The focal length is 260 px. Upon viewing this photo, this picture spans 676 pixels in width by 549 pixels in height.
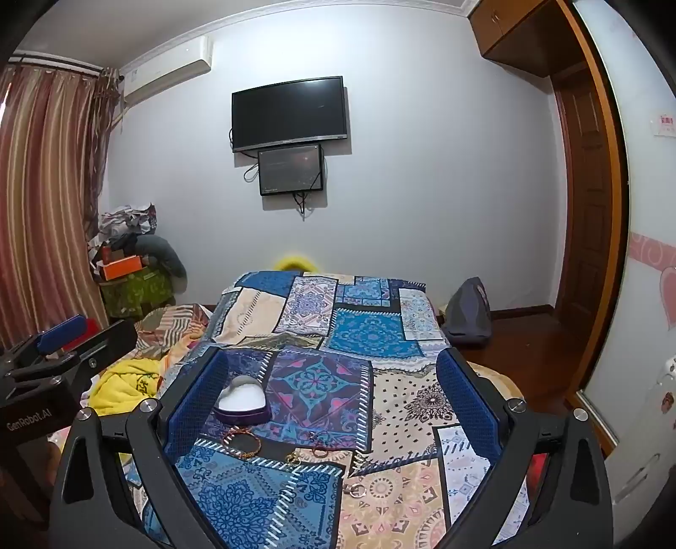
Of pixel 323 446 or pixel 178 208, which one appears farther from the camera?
pixel 178 208

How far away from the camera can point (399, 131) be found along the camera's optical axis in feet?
4.580

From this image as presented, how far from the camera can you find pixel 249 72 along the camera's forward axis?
4.305 feet

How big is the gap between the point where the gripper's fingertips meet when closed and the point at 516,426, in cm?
9.3

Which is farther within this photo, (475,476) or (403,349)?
(403,349)

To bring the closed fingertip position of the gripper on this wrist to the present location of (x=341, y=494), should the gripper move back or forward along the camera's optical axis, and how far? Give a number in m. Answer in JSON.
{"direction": "forward", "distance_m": 0.119}

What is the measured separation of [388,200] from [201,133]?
1367 mm

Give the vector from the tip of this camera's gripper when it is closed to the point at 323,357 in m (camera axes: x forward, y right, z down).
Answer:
(0.404, -0.014, 0.128)

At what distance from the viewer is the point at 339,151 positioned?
1465 millimetres

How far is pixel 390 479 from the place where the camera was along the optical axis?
0.818 feet

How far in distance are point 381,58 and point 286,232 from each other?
1.373 meters

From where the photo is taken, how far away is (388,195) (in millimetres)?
1529

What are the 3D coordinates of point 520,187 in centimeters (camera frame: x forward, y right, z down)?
(141.1, 136.3, -65.5)

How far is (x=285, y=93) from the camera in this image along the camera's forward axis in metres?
1.304

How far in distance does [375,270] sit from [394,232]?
0.908 feet

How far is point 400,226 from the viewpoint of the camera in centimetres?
158.2

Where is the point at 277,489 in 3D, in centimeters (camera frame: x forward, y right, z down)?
(24.7, -6.7, 26.7)

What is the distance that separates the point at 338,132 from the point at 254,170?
582mm

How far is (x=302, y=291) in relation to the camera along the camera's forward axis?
955mm

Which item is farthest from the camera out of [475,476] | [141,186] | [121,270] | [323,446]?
[141,186]

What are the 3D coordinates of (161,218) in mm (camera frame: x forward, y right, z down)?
(1651, -1283, -464)

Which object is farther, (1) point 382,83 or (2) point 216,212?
(2) point 216,212

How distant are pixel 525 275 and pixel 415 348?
62.98 inches

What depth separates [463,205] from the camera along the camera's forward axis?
150.2 cm

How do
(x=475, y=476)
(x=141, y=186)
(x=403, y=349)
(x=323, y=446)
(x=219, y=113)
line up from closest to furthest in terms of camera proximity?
(x=475, y=476), (x=323, y=446), (x=403, y=349), (x=219, y=113), (x=141, y=186)

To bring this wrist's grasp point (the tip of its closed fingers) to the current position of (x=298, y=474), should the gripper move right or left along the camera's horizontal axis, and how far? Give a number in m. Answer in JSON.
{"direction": "left", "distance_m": 0.044}

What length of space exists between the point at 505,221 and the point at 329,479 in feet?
6.110
